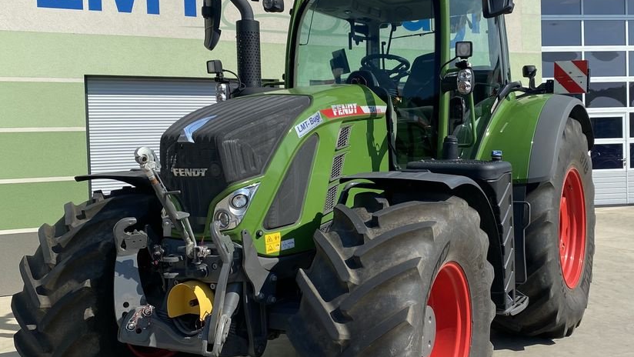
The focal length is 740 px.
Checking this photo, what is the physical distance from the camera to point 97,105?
7.76m

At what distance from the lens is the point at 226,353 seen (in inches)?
124

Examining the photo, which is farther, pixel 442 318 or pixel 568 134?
pixel 568 134

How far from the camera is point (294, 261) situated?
11.4 feet

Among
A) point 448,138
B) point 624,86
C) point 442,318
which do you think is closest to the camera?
point 442,318

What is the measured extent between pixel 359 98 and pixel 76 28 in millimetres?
4528

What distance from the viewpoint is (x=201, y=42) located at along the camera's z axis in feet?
26.8

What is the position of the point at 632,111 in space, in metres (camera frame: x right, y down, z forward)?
(5.65, -1.19, 12.91)

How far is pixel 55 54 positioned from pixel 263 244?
4.92 m

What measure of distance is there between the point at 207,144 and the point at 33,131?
4573 mm

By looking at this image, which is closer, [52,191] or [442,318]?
[442,318]

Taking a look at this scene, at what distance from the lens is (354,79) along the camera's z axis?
4.39m

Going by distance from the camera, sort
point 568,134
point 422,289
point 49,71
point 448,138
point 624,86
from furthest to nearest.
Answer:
point 624,86
point 49,71
point 568,134
point 448,138
point 422,289

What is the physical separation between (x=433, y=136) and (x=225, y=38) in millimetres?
4445

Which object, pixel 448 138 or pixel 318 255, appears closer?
pixel 318 255

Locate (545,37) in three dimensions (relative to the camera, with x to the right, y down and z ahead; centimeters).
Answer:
(401, -247, 1269)

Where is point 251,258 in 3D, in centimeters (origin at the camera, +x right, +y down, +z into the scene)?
(-28, 35, 321)

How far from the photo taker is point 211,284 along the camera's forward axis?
10.8 ft

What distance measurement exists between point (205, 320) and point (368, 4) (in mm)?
2334

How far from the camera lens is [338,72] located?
4.59m

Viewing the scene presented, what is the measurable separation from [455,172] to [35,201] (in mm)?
4923

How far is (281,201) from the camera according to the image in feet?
11.2

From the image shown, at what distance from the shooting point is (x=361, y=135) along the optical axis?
3.93 m
